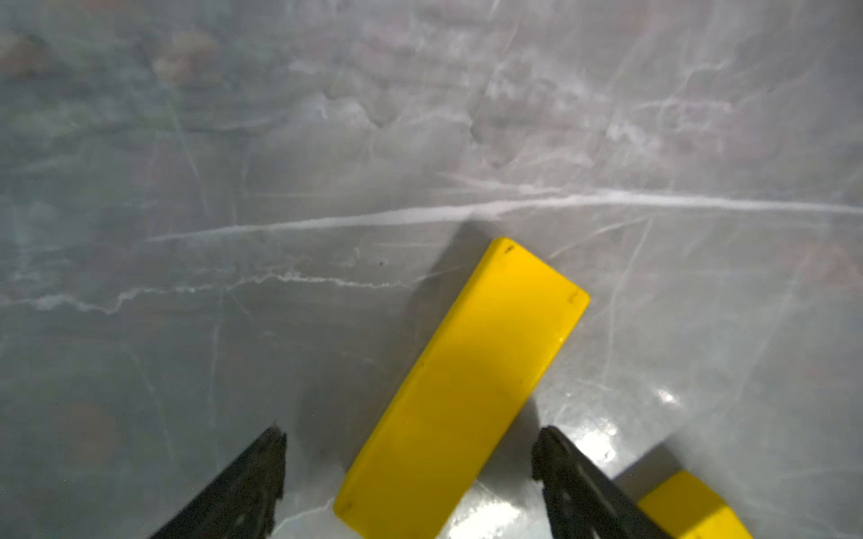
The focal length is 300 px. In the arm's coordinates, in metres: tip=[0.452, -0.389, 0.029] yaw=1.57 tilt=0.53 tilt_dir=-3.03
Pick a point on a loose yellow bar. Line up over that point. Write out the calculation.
Loose yellow bar: pixel (467, 387)
Going straight down, the gripper lands at: (417, 441)
Gap right in the image ≈ 0.015 m
Gap up in the image ≈ 0.019 m
Image right, in the arm's axes = (cos(yaw), sin(yaw)) = (cos(1.57), sin(1.57)) = (0.001, 1.000)
Image up, in the arm's axes = (-sin(yaw), cos(yaw)) = (-1.000, 0.001)
Move = gap right · image right + gap up · image up = 0.015 · (0.001, 1.000) + 0.019 · (-1.000, 0.001) = (-0.019, 0.015) m
Target = tip + move = (0.452, -0.389) + (-0.019, 0.015) = (0.433, -0.374) m
Length of the move = √((-0.019)² + 0.015²) = 0.024 m
Lined up to begin with (within 0.02 m)? 0.024 ≥ 0.02, so no
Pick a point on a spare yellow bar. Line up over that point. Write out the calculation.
Spare yellow bar: pixel (691, 506)
Going straight down, the gripper lands at: (417, 441)
Gap right in the image ≈ 0.080 m
Gap up in the image ≈ -0.014 m
Image right, in the arm's axes = (cos(yaw), sin(yaw)) = (cos(1.57), sin(1.57)) = (0.001, 1.000)
Image up, in the arm's axes = (-sin(yaw), cos(yaw)) = (-1.000, 0.001)
Move = gap right · image right + gap up · image up = 0.080 · (0.001, 1.000) + (-0.014) · (-1.000, 0.001) = (0.014, 0.080) m
Target = tip + move = (0.452, -0.389) + (0.014, 0.080) = (0.466, -0.309) m
Length of the move = √(0.014² + 0.080²) = 0.081 m
Lined up to begin with (within 0.02 m)? 0.081 ≥ 0.02, so no
